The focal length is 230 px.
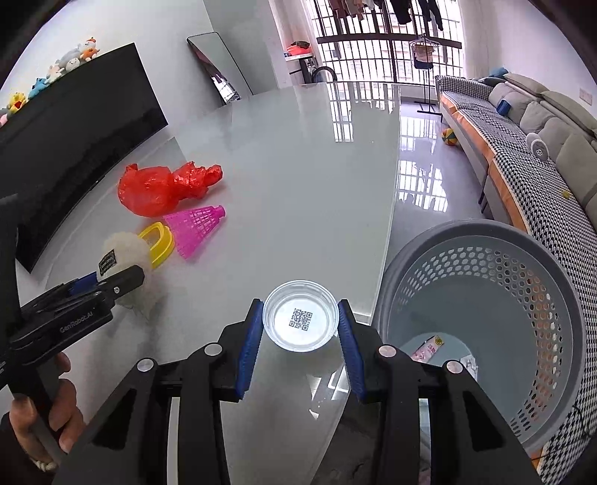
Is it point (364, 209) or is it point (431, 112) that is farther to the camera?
point (431, 112)

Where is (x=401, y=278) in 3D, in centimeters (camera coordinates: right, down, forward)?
(9.4, 2.2, 19.6)

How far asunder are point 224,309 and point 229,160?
0.982 feet

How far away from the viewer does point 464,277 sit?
0.829ft

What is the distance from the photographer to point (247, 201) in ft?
0.89

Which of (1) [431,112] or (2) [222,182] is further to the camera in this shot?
(1) [431,112]

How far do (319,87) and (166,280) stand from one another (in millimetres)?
851

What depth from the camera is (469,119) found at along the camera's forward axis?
1001mm

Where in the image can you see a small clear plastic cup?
[300, 323]

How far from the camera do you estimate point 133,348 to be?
16.8cm

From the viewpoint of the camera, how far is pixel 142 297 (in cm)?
17.8

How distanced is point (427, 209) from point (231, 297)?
4.347ft

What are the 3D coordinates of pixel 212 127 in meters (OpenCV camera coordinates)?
(-0.282, -0.414, 0.621)

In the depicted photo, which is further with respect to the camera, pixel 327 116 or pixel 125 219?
pixel 327 116

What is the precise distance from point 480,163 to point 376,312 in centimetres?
142.2

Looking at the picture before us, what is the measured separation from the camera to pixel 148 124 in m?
1.16

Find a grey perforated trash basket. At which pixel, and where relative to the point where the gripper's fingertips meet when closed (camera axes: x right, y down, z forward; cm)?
(485, 321), offset (28.9, 6.7, 12.9)

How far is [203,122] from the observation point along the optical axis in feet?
2.40

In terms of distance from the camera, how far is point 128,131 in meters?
1.04

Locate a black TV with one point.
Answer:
[75, 123]
